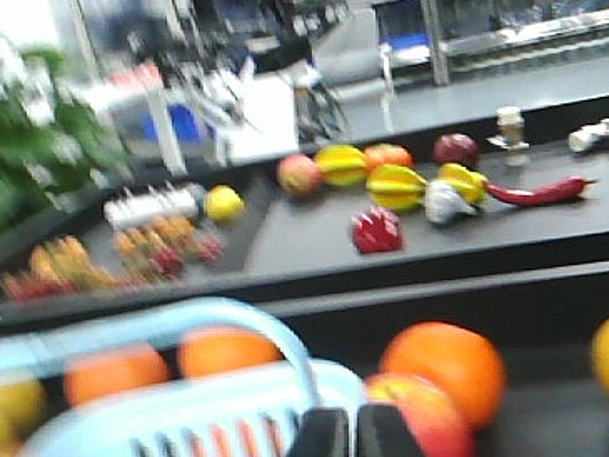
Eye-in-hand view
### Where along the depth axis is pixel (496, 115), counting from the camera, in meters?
approx. 1.509 meters

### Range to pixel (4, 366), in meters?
approx. 0.374 meters

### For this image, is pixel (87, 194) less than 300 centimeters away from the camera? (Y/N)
Y

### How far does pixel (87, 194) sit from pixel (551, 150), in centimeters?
approx. 91.8 centimeters

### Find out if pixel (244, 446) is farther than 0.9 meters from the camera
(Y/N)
N

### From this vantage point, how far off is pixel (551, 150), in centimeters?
approx. 147.9 centimeters

